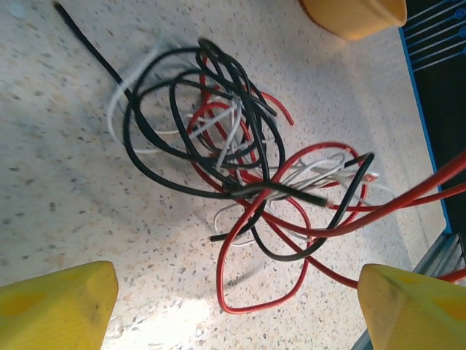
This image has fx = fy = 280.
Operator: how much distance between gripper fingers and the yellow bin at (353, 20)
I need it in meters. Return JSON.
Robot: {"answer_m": 0.333}
